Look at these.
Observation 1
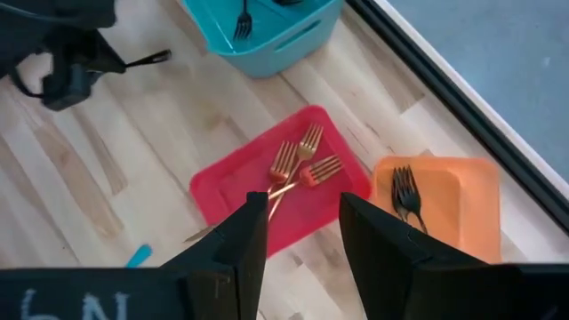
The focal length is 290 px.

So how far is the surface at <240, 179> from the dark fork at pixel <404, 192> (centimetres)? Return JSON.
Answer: {"estimate_cm": 21.4}
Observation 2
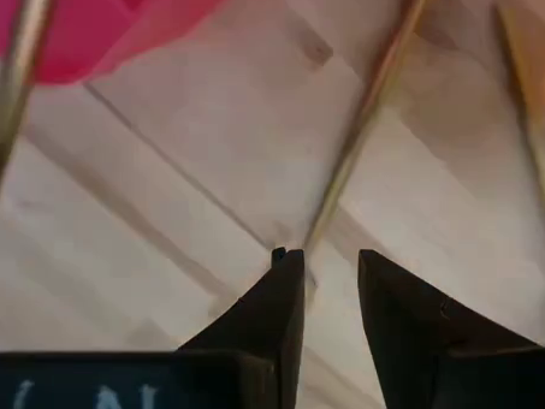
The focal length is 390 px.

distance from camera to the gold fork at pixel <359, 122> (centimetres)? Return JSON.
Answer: {"estimate_cm": 15.9}
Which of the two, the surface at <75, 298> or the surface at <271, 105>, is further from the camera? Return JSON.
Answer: {"estimate": "surface at <75, 298>"}
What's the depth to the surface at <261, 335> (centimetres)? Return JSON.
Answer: {"estimate_cm": 6.2}
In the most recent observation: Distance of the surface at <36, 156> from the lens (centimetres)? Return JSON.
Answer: {"estimate_cm": 20.0}
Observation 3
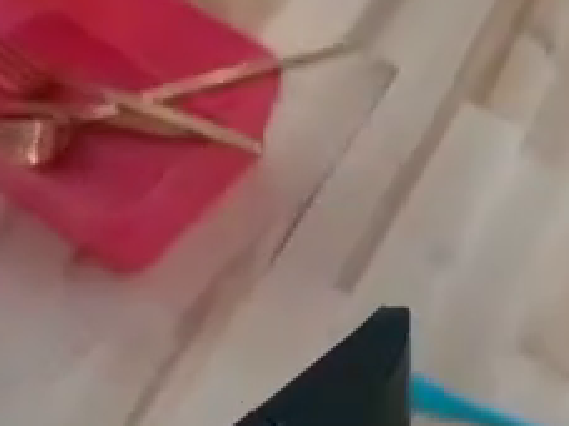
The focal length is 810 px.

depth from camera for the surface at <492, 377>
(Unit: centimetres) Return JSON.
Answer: {"estimate_cm": 40.1}
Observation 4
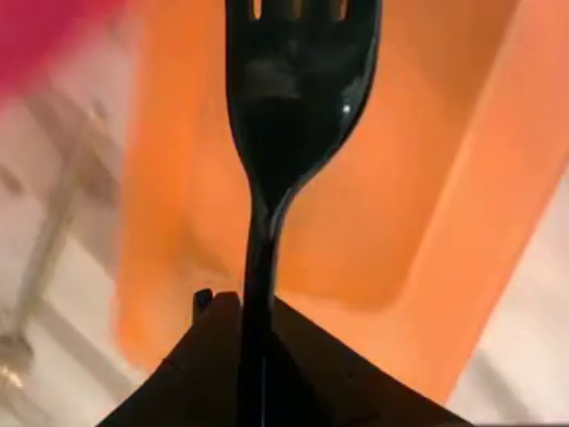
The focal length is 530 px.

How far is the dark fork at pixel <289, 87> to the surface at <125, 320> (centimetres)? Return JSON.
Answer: {"estimate_cm": 23.4}
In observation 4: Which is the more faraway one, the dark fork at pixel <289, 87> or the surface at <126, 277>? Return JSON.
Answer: {"estimate": "surface at <126, 277>"}
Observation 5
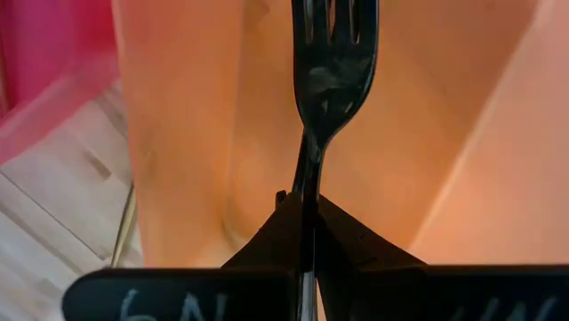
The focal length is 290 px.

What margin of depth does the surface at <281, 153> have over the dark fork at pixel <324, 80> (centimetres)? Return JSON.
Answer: {"estimate_cm": 7.0}
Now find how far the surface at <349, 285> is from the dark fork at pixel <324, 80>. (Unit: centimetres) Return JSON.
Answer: {"estimate_cm": 5.3}
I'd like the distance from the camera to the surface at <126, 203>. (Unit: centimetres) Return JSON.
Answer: {"estimate_cm": 20.0}
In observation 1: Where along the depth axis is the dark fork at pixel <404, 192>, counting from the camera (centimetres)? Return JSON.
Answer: {"estimate_cm": 35.8}
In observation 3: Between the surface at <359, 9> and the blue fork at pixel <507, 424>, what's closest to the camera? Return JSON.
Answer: {"estimate": "blue fork at pixel <507, 424>"}
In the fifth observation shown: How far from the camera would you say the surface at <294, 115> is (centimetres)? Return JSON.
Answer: {"estimate_cm": 13.9}
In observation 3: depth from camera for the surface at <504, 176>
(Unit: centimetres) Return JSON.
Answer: {"estimate_cm": 46.8}
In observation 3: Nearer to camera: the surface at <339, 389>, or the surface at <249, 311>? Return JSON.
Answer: {"estimate": "surface at <339, 389>"}
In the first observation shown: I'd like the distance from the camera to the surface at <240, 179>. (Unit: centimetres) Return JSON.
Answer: {"estimate_cm": 39.9}
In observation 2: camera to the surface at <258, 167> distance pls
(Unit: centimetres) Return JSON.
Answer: {"estimate_cm": 17.7}
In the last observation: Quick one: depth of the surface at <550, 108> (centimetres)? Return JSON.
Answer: {"estimate_cm": 11.3}
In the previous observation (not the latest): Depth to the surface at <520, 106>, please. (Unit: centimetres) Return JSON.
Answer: {"estimate_cm": 21.5}
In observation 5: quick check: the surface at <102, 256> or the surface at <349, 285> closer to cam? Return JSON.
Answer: {"estimate": "surface at <349, 285>"}
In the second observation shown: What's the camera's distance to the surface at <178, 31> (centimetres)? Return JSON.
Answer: {"estimate_cm": 16.0}
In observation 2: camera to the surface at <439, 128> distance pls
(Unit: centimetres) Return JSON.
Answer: {"estimate_cm": 15.3}
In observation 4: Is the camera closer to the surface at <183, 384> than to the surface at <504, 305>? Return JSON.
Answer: {"estimate": true}
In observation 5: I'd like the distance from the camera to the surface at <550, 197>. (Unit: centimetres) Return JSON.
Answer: {"estimate_cm": 12.9}
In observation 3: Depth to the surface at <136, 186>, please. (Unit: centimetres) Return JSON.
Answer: {"estimate_cm": 45.2}
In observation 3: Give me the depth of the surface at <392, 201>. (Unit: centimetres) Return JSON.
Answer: {"estimate_cm": 45.5}
